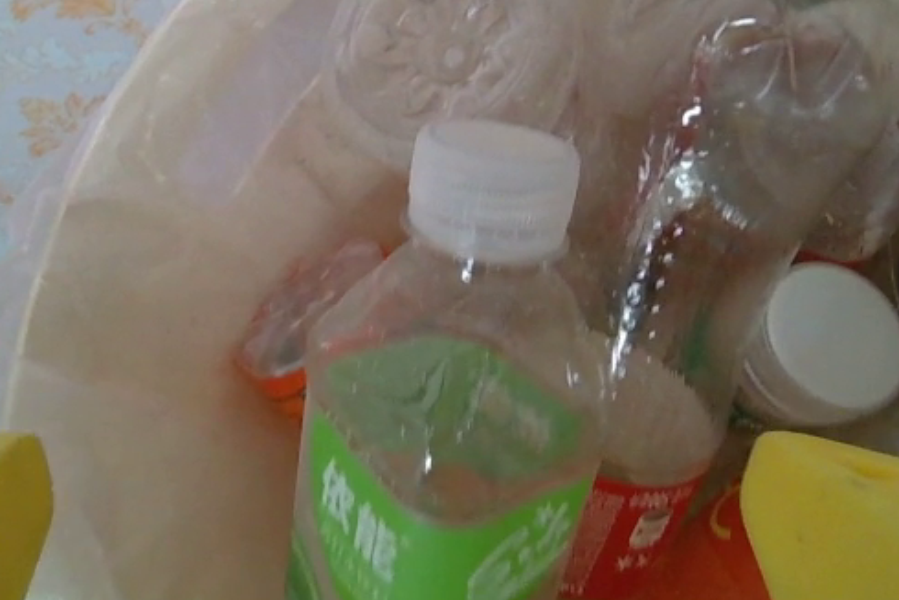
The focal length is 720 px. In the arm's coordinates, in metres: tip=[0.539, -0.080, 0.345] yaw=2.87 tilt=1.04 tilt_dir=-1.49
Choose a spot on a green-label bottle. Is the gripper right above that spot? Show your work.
Green-label bottle: at (443, 477)
Going straight down, the gripper lands at: (565, 503)
Gap right in the image ≈ -0.017 m
Gap up in the image ≈ 0.004 m
Image right, in the arm's axes = (cos(yaw), sin(yaw)) = (cos(2.87), sin(2.87)) = (-0.963, 0.268)
Image up, in the arm's axes = (-sin(yaw), cos(yaw)) = (-0.268, -0.963)
Move = gap right · image right + gap up · image up = -0.017 · (-0.963, 0.268) + 0.004 · (-0.268, -0.963) = (0.015, -0.008) m
Target = tip + move = (0.539, -0.080) + (0.015, -0.008) = (0.554, -0.088) m
Length of the move = √(0.015² + (-0.008)²) = 0.017 m
Lined up (within 0.02 m)? 0.017 < 0.02, so yes
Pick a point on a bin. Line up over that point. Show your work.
Bin: at (147, 312)
Going straight down, the gripper lands at: (565, 503)
Gap right in the image ≈ -0.120 m
Gap up in the image ≈ 0.058 m
Image right, in the arm's axes = (cos(yaw), sin(yaw)) = (cos(2.87), sin(2.87)) = (-0.963, 0.268)
Image up, in the arm's axes = (-sin(yaw), cos(yaw)) = (-0.268, -0.963)
Move = gap right · image right + gap up · image up = -0.120 · (-0.963, 0.268) + 0.058 · (-0.268, -0.963) = (0.100, -0.088) m
Target = tip + move = (0.539, -0.080) + (0.100, -0.088) = (0.639, -0.168) m
Length of the move = √(0.100² + (-0.088)²) = 0.133 m
Already lined up (within 0.02 m)? 0.133 ≥ 0.02, so no
